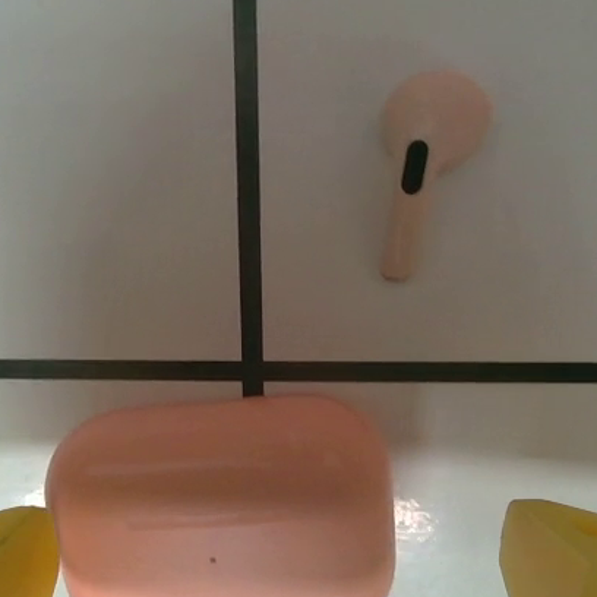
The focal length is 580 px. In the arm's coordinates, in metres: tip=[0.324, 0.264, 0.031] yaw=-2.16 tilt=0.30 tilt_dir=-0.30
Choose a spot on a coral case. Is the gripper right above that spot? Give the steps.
Coral case: at (221, 518)
Going straight down, the gripper lands at: (277, 533)
Error right in the picture ≈ -0.008 m
Error up in the picture ≈ 0.003 m
Picture right, in the arm's axes = (cos(yaw), sin(yaw)) = (cos(-2.16), sin(-2.16)) = (-0.556, -0.831)
Picture up, in the arm's axes = (-sin(yaw), cos(yaw)) = (0.831, -0.556)
Move = error right × picture right + error up × picture up = -0.008 × (-0.556, -0.831) + 0.003 × (0.831, -0.556) = (0.007, 0.005) m
Target = tip + move = (0.324, 0.264) + (0.007, 0.005) = (0.331, 0.269) m
Length of the move = √(0.007² + 0.005²) = 0.009 m
Lined up (within 0.02 m)? 0.009 < 0.02, so yes
